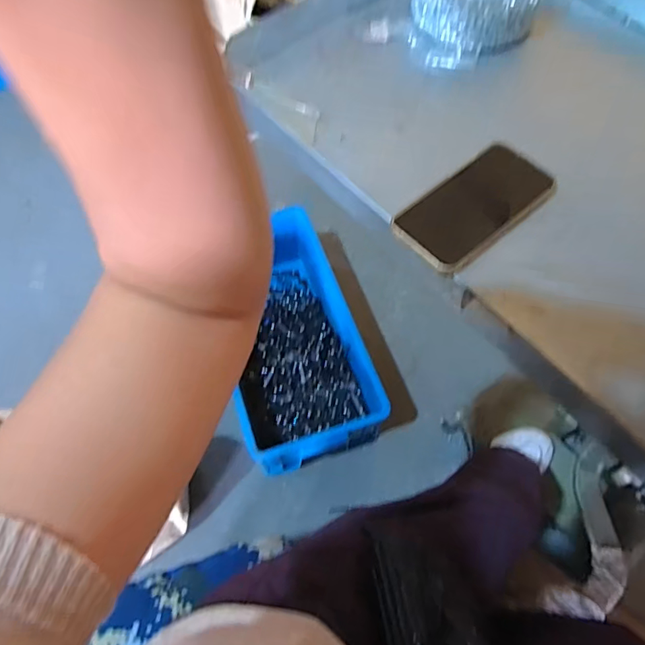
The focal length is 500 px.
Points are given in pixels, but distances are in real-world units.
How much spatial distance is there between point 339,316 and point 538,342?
78.1 centimetres

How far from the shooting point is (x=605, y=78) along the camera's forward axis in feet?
1.742

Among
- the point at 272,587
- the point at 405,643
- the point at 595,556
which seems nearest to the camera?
the point at 405,643

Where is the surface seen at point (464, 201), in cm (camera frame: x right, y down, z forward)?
(12.6, -10.6, 45.1)

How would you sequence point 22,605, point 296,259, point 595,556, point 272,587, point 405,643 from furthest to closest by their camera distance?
point 296,259
point 595,556
point 272,587
point 405,643
point 22,605

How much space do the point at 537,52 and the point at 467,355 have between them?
0.763 metres

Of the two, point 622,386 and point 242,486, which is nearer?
point 622,386

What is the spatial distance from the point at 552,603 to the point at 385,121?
0.847 metres

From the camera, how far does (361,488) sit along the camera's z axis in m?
1.155

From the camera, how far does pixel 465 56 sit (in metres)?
0.558

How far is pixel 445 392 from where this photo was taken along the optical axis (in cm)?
122.1

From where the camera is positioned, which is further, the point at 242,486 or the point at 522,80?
the point at 242,486

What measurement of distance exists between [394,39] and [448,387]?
835mm

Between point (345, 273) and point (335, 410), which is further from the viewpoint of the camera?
point (345, 273)

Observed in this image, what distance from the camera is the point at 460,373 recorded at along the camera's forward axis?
3.994 ft

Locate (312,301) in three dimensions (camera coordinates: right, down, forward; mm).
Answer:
(-28, -53, 1312)

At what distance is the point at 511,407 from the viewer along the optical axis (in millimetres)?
1143

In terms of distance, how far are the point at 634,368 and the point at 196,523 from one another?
3.132 ft

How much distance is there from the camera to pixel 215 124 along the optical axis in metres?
0.135

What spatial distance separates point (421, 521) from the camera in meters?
0.561

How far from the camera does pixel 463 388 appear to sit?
1200 millimetres

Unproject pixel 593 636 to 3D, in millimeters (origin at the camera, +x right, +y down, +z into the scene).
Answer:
(265, 308, 476)

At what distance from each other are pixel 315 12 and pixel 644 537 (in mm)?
1075
